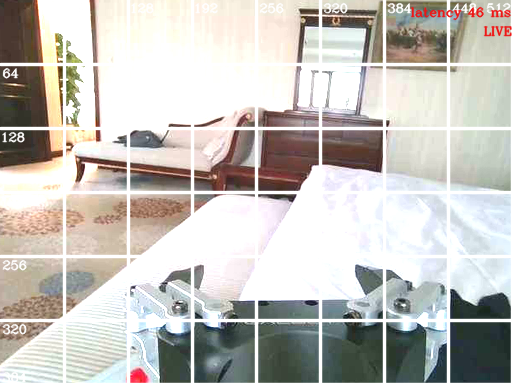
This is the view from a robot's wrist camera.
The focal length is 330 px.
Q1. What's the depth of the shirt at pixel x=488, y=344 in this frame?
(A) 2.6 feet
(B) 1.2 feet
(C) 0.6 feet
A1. B

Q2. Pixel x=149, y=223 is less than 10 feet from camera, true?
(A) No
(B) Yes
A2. B

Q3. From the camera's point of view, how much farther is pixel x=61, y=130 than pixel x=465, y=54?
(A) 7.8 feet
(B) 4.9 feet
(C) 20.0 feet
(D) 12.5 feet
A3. B

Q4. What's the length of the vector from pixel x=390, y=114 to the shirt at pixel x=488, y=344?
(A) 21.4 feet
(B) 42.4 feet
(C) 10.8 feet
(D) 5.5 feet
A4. C

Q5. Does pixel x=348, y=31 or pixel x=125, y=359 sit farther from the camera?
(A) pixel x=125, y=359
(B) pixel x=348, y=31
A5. B

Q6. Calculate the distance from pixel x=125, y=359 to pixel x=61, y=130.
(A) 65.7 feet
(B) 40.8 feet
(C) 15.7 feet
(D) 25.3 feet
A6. C

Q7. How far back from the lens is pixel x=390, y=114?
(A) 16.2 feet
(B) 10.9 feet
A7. B

